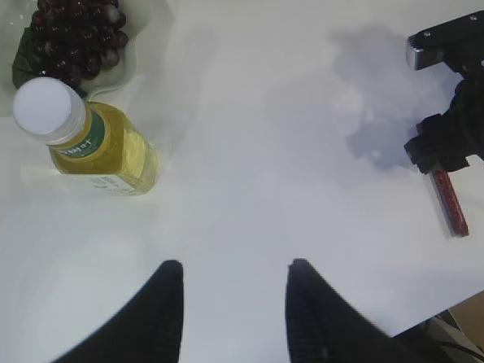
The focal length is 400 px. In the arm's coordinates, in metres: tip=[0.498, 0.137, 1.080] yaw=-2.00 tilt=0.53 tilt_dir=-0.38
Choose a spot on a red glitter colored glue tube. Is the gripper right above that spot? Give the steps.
Red glitter colored glue tube: at (446, 201)
Going straight down, the gripper lands at: (238, 258)
Offset right in the image ≈ 0.223 m
Offset up in the image ≈ 0.063 m
Image right, in the arm's axes = (cos(yaw), sin(yaw)) = (cos(-2.00), sin(-2.00)) = (-0.416, -0.909)
Image up, in the arm's axes = (-sin(yaw), cos(yaw)) = (0.909, -0.416)
Move = offset right * image right + offset up * image up = 0.223 * (-0.416, -0.909) + 0.063 * (0.909, -0.416) = (-0.036, -0.229) m
Target = tip + move = (0.498, 0.137) + (-0.036, -0.229) = (0.462, -0.092) m
Length of the move = sqrt((-0.036)^2 + (-0.229)^2) = 0.232 m
Lined up (within 0.02 m)? 0.232 >= 0.02, so no
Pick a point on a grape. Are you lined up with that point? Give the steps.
Grape: at (76, 36)
Going straight down, the gripper lands at: (238, 258)
Offset right in the image ≈ -0.165 m
Offset up in the image ≈ 0.220 m
Image right, in the arm's axes = (cos(yaw), sin(yaw)) = (cos(-2.00), sin(-2.00)) = (-0.416, -0.909)
Image up, in the arm's axes = (-sin(yaw), cos(yaw)) = (0.909, -0.416)
Move = offset right * image right + offset up * image up = -0.165 * (-0.416, -0.909) + 0.220 * (0.909, -0.416) = (0.269, 0.058) m
Target = tip + move = (0.498, 0.137) + (0.269, 0.058) = (0.767, 0.195) m
Length of the move = sqrt(0.269^2 + 0.058^2) = 0.275 m
Lined up (within 0.02 m)? 0.275 >= 0.02, so no
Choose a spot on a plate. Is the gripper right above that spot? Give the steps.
Plate: at (119, 72)
Going straight down, the gripper lands at: (238, 258)
Offset right in the image ≈ -0.134 m
Offset up in the image ≈ 0.204 m
Image right, in the arm's axes = (cos(yaw), sin(yaw)) = (cos(-2.00), sin(-2.00)) = (-0.416, -0.909)
Image up, in the arm's axes = (-sin(yaw), cos(yaw)) = (0.909, -0.416)
Move = offset right * image right + offset up * image up = -0.134 * (-0.416, -0.909) + 0.204 * (0.909, -0.416) = (0.241, 0.037) m
Target = tip + move = (0.498, 0.137) + (0.241, 0.037) = (0.739, 0.174) m
Length of the move = sqrt(0.241^2 + 0.037^2) = 0.244 m
Lined up (within 0.02 m)? 0.244 >= 0.02, so no
